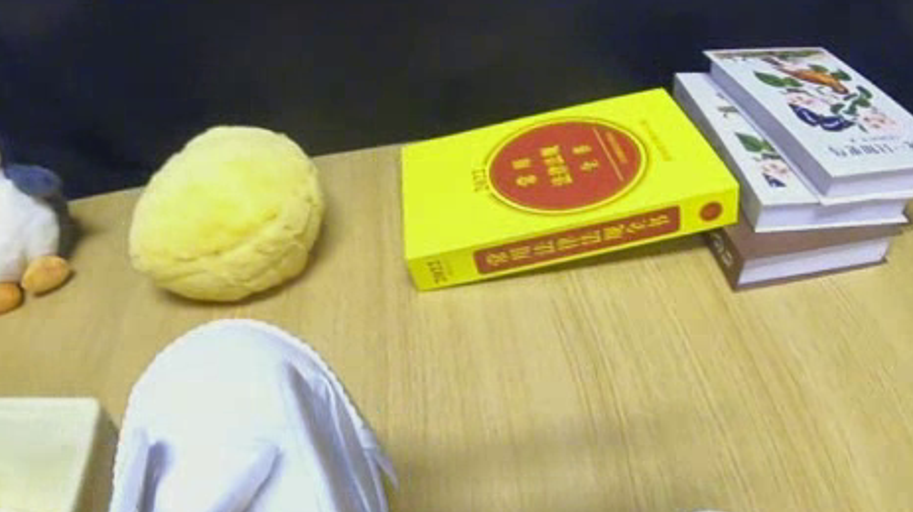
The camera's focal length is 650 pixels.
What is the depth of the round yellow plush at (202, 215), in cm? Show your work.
Physical span ≈ 14.8 cm
Opposite edges: (133, 215), (324, 215)
Apparent span = 324 - 133 = 191 px
Depth = focal length * physical span / apparent span = 650 * 14.8 / 191 = 50.4 cm
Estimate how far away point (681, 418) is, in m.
0.35
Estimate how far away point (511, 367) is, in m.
0.41
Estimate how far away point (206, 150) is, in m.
0.49
